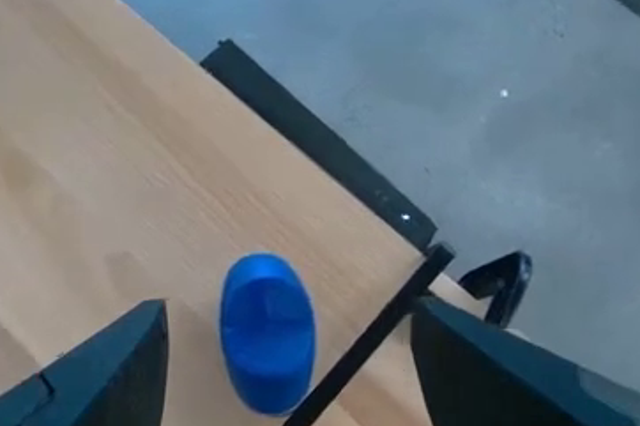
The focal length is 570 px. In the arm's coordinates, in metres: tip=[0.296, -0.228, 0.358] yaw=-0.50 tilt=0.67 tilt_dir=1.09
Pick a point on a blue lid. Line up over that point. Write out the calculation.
Blue lid: pixel (266, 320)
Going straight down, the gripper lands at: (274, 368)
Gap right in the image: about -0.003 m
Gap up in the image: about 0.019 m
Image right, in the arm's axes = (cos(yaw), sin(yaw)) = (cos(-0.50), sin(-0.50)) = (0.878, -0.479)
Image up, in the arm's axes = (-sin(yaw), cos(yaw)) = (0.479, 0.878)
Move = gap right * image right + gap up * image up = -0.003 * (0.878, -0.479) + 0.019 * (0.479, 0.878) = (0.006, 0.018) m
New position = tip + move = (0.296, -0.228) + (0.006, 0.018) = (0.302, -0.210) m
Length of the move = sqrt(0.006^2 + 0.018^2) = 0.019 m
Lined up already (within 0.02 m)? 0.019 < 0.02, so yes
